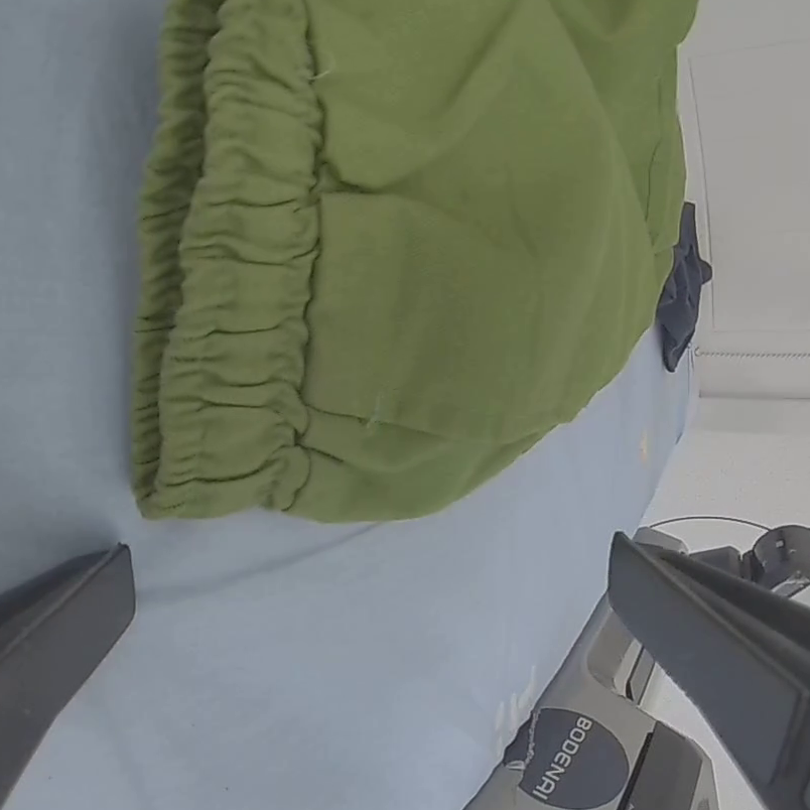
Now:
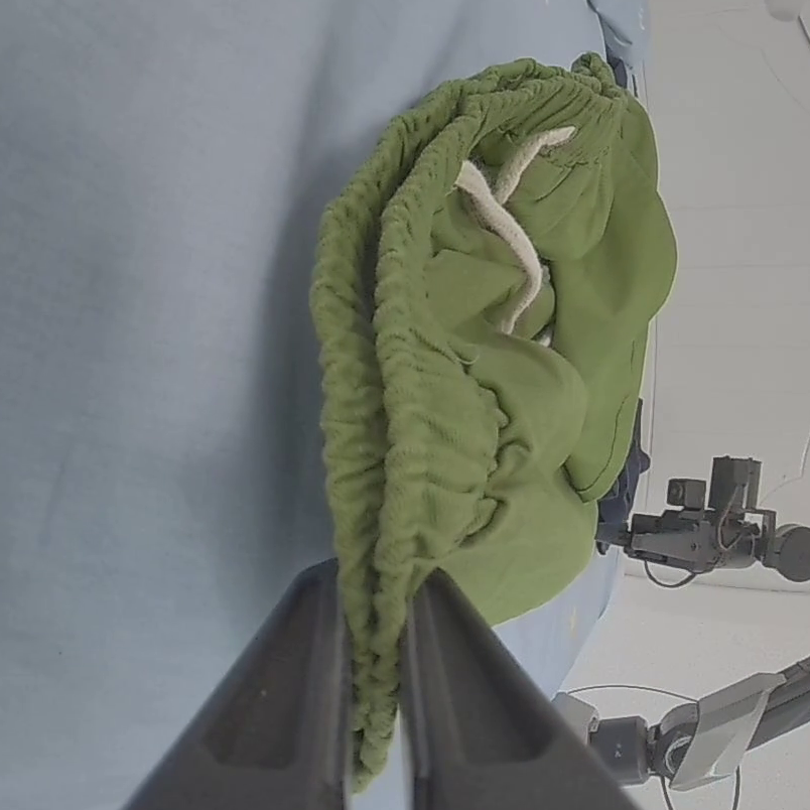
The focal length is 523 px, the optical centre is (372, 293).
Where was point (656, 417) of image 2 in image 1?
[709, 221]
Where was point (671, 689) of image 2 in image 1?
[752, 520]
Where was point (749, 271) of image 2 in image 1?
[789, 48]
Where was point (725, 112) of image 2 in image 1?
out of view
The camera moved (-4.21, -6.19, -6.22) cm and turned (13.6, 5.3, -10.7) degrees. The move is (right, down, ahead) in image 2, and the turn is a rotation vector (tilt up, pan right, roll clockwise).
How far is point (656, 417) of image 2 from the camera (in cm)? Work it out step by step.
In image 1: (709, 221)
Lens distortion: too large to triangulate
Depth: about 92.7 cm
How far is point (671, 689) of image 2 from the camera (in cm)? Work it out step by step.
In image 1: (752, 520)
Lens distortion: too large to triangulate
Depth: about 66.6 cm
